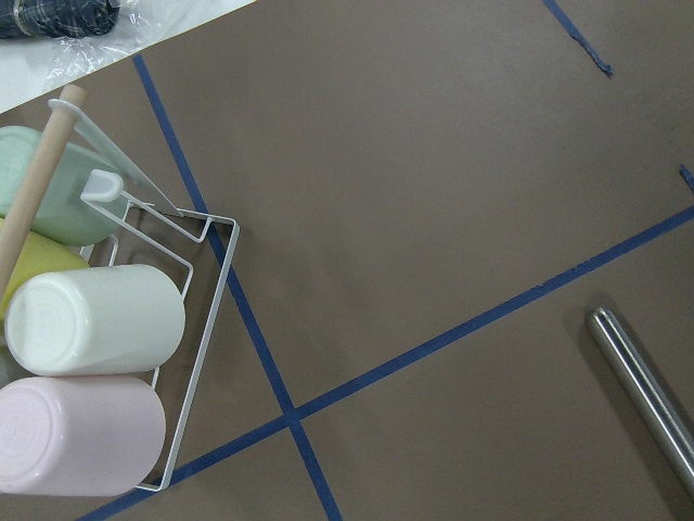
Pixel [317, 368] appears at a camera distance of 41.3 cm.
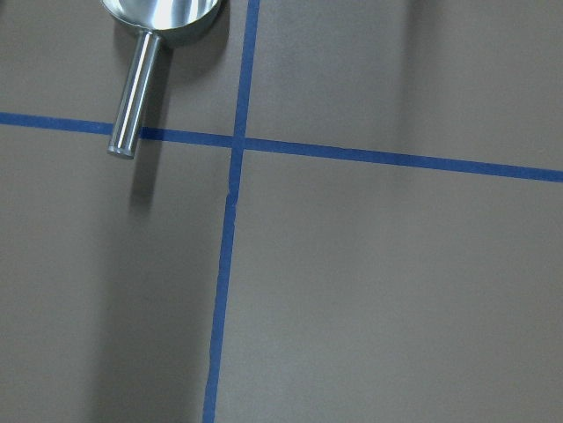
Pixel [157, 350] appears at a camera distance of 34.0 cm.
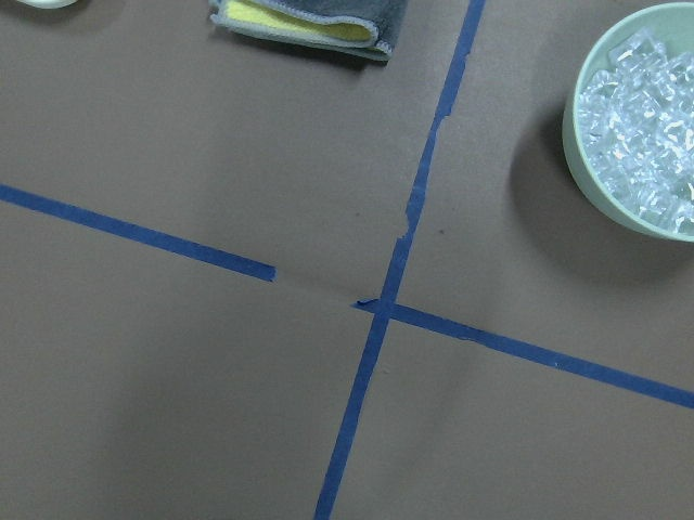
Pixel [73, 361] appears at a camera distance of 30.6 cm.
